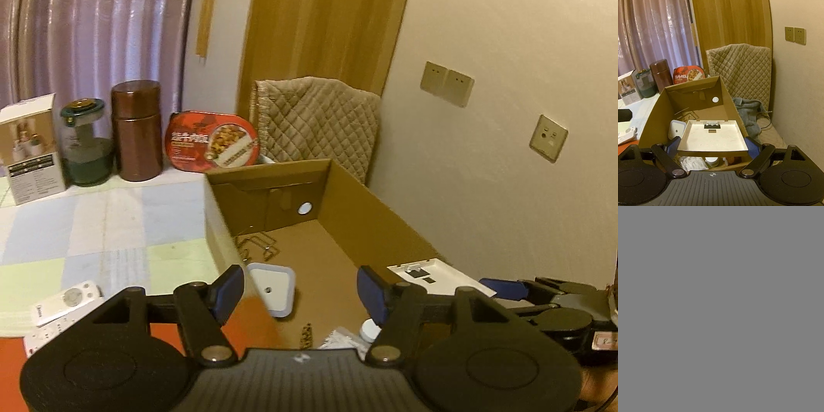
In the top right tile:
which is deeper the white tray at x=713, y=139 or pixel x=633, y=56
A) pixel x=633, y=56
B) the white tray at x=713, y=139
A
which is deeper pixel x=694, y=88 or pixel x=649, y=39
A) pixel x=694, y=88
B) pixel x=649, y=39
B
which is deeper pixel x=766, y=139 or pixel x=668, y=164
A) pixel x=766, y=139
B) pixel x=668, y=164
A
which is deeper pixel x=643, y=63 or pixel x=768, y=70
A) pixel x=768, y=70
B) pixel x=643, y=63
B
